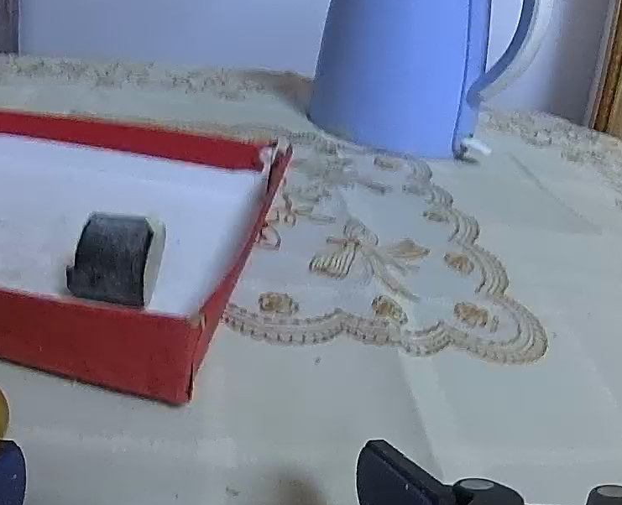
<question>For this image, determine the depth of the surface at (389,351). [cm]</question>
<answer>roughly 26.2 cm</answer>
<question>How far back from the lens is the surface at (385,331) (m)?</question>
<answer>roughly 0.275 m</answer>
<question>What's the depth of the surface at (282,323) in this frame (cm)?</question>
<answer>roughly 26.6 cm</answer>
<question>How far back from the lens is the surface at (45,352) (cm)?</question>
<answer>roughly 20.1 cm</answer>
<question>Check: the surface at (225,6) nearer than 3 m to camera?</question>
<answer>yes</answer>
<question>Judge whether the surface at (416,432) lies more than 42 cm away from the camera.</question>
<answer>no</answer>
